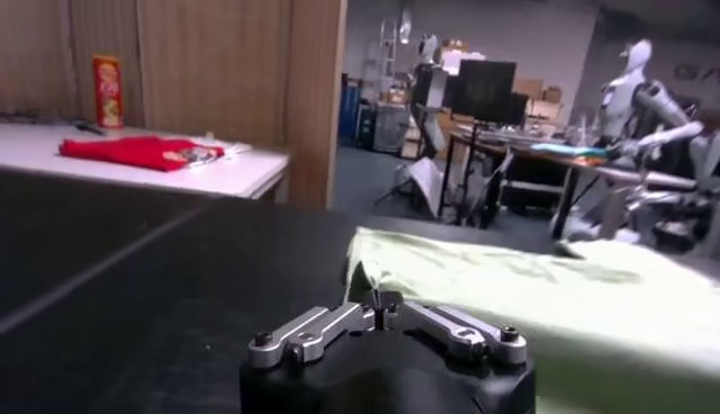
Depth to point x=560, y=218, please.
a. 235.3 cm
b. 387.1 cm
a.
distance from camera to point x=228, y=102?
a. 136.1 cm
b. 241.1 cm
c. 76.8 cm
a.
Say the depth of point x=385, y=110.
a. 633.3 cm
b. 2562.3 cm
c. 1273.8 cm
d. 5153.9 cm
a.
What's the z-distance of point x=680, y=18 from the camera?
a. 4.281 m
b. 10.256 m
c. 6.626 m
c.
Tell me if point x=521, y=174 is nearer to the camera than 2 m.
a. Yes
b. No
b.
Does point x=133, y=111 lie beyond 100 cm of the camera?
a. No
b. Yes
b.
